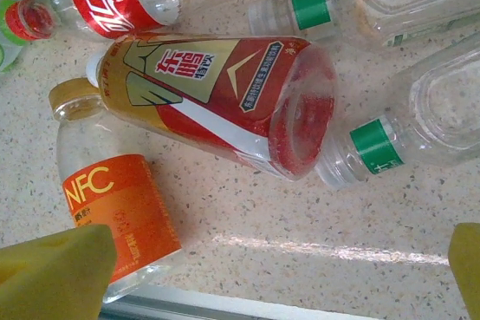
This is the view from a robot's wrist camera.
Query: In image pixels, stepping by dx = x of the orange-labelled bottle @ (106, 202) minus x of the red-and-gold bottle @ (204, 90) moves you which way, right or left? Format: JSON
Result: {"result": "left"}
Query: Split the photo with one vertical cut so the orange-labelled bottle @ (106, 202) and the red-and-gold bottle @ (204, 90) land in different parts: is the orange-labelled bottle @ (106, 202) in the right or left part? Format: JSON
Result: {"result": "left"}
